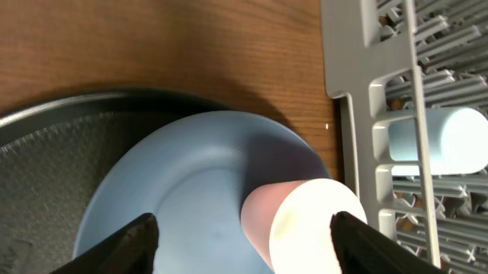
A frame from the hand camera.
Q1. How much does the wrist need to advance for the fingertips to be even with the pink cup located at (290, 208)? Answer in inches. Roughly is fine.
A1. Roughly 2 in ahead of the tips.

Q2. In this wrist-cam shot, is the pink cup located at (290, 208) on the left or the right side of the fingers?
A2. It's right for the pink cup located at (290, 208).

